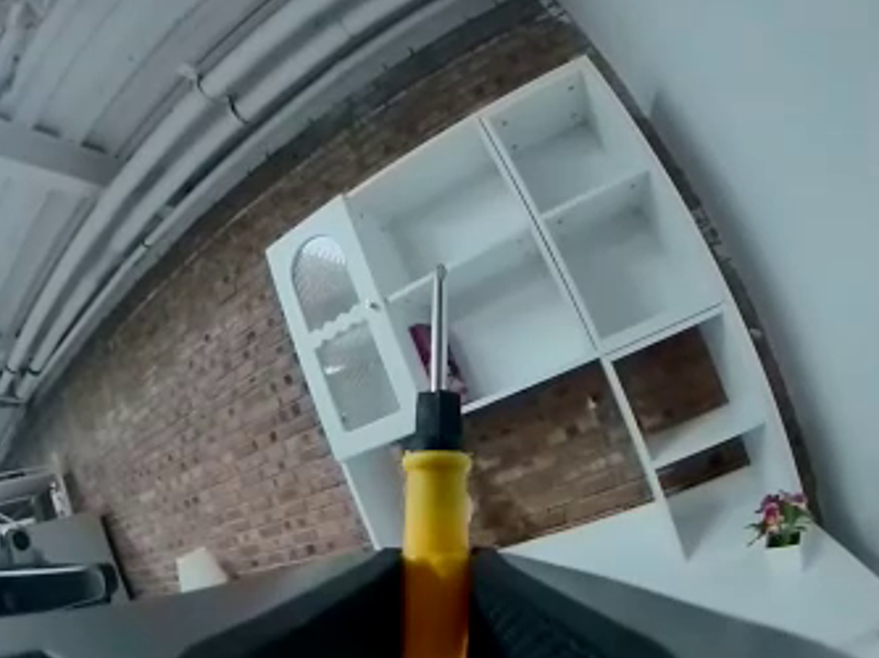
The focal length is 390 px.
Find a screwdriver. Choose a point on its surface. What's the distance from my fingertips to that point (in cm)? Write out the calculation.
Where the fingertips would meet: pixel (423, 551), depth: about 10.7 cm
Screwdriver: pixel (438, 467), depth: about 11.1 cm
Ahead = object depth - fingertip depth = 11.1 - 10.7 = 0.4 cm
Right of the fingertips: about 0.4 cm
Down from the fingertips: about -2.4 cm
Total distance = sqrt(ahead^2 + right^2 + down^2) = sqrt(0.4^2 + 0.4^2 + (-2.4)^2) = 2.5 cm
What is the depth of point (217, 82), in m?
1.053
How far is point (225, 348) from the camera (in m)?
1.604
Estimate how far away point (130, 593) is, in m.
1.966
